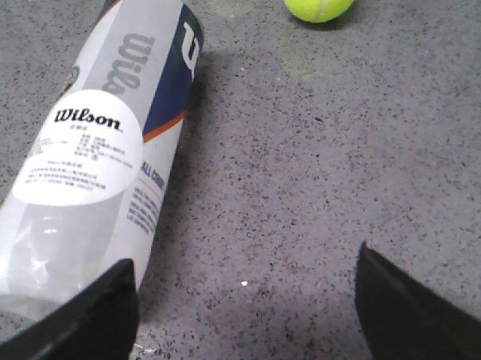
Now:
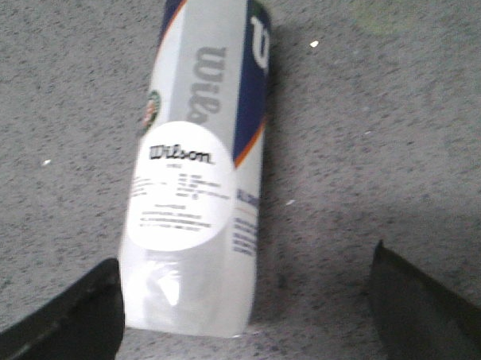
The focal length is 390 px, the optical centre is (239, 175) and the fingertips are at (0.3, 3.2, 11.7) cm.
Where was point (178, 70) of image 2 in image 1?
[103, 48]
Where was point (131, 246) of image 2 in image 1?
[11, 203]
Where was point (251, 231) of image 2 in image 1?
[151, 208]
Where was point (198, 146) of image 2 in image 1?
[108, 113]
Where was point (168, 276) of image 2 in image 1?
[46, 234]
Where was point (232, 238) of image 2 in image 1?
[128, 206]
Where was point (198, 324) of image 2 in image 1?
[70, 292]
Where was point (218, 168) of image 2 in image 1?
[125, 136]
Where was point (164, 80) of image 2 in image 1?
[88, 57]
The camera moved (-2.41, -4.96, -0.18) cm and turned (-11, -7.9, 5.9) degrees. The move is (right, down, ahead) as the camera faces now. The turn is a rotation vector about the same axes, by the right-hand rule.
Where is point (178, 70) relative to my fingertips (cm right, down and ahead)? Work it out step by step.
Match in image 1: (103, 48)
Lens distortion: small
Without the rotation = (103, 48) rotated by (11, 7.9, -5.9) degrees = (136, -21)
Shift in y = -21 - 70 = -91 px
Pixels from centre = -21 - 175 = -196 px
Depth = (focal length × move down - pixels from centre × move ahead) / shift = (390 × (-4.96) - (-196) × (-0.18)) / (-91) = (-1934.4 - 35.28) / (-91) = -1969.68 / (-91) = 21.6 cm
Right of the camera = (x - centre x) × depth / focal length = (178 - 239) × 21.6 / 390 = -3.4 cm
Down from the camera = (y - centre y) × depth / focal length = (70 - 175) × 21.6 / 390 = -5.8 cm
Offset = (right, down, depth) - fingertips = (-3.4, -5.8, 21.6) - (0.3, 3.2, 11.7) = (-3.7, -9.0, 9.9) cm
Would the fingertips close on that exact spot? no
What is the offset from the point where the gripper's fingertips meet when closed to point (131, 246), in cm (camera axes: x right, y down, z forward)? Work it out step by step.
Match in image 1: (11, 203)
Lens distortion: small
Without the rotation = (11, 203) rotated by (11, 7.9, -5.9) degrees = (78, 148)
Shift in y = 148 - 246 = -98 px
Pixels from centre = 148 - 175 = -27 px
Depth = (focal length × move down - pixels from centre × move ahead) / shift = (390 × (-4.96) - (-27) × (-0.18)) / (-98) = (-1934.4 - 4.86) / (-98) = -1939.26 / (-98) = 19.8 cm
Right of the camera = (x - centre x) × depth / focal length = (131 - 239) × 19.8 / 390 = -5.5 cm
Down from the camera = (y - centre y) × depth / focal length = (246 - 175) × 19.8 / 390 = 3.6 cm
Offset = (right, down, depth) - fingertips = (-5.5, 3.6, 19.8) - (0.3, 3.2, 11.7) = (-5.8, 0.4, 8.1) cm
Would the fingertips close on that exact spot? no
